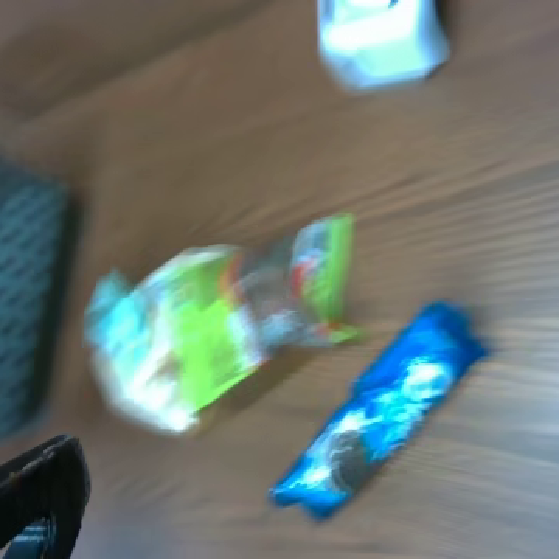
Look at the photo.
Q: To reach the blue packet, which vertical direction in the picture must the white rounded barcode scanner travel?
A: Down
Q: Horizontally in the frame, is the blue packet to the right or left of the hand?
A: Right
Q: Which sideways direction should the gripper take to line up with the white rounded barcode scanner?
A: Right
